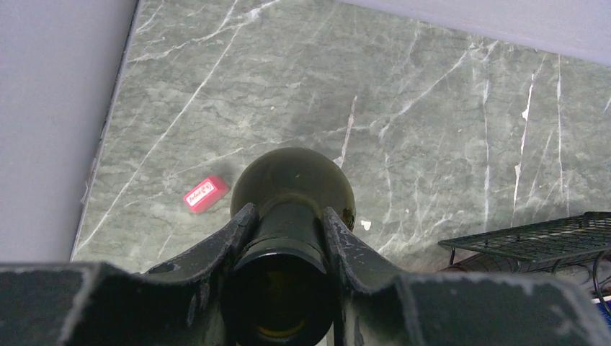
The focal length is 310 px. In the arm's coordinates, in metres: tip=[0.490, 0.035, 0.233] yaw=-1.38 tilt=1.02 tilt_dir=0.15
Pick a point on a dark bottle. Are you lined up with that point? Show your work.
Dark bottle: pixel (292, 180)
Going straight down, the gripper lands at: (288, 213)
Offset right in the picture ~ 0.000 m
Offset up in the picture ~ 0.016 m
Picture right, in the arm's axes = (cos(yaw), sin(yaw)) = (cos(-1.38), sin(-1.38)) = (0.190, -0.982)
Picture up, in the arm's axes = (-sin(yaw), cos(yaw)) = (0.982, 0.190)
Move = offset right * picture right + offset up * picture up = 0.000 * (0.190, -0.982) + 0.016 * (0.982, 0.190) = (0.016, 0.003) m
Goal = tip + move = (0.490, 0.035) + (0.016, 0.003) = (0.506, 0.038) m
Distance to move = sqrt(0.016**2 + 0.003**2) = 0.016 m
Lined up (within 0.02 m)? 0.016 < 0.02, so yes
